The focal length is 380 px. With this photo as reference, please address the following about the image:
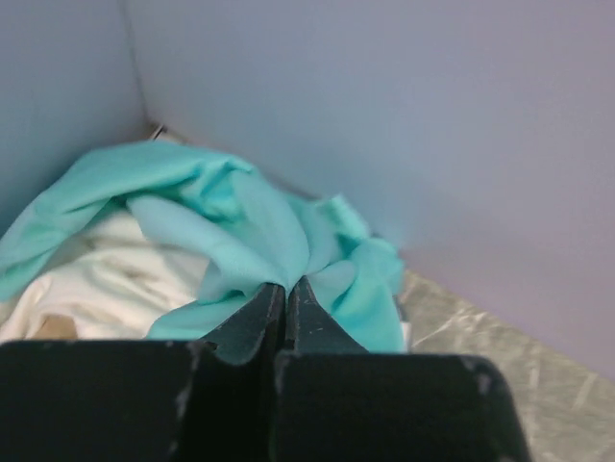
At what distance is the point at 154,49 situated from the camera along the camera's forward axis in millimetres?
349

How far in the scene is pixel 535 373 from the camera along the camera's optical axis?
0.483 metres

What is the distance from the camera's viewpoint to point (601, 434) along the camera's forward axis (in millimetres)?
479

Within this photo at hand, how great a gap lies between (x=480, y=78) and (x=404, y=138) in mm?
81

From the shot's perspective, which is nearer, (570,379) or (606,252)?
(606,252)

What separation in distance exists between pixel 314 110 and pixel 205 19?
0.361ft

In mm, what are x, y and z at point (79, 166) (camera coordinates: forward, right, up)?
(342, -208, 62)

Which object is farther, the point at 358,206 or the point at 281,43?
the point at 358,206

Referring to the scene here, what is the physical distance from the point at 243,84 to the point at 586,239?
0.318 metres

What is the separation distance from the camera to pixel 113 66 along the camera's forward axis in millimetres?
352

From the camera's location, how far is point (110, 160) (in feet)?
1.135

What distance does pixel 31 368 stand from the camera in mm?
32

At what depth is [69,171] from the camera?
33.7 centimetres

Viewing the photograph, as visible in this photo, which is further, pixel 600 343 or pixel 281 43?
pixel 600 343

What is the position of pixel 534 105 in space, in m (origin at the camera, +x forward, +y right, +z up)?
(0.228, 0.140, 0.078)

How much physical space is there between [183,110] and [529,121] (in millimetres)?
339

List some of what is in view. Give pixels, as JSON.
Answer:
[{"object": "teal t-shirt", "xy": [192, 207]}]

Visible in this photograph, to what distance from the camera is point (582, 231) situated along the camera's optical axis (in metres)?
0.298
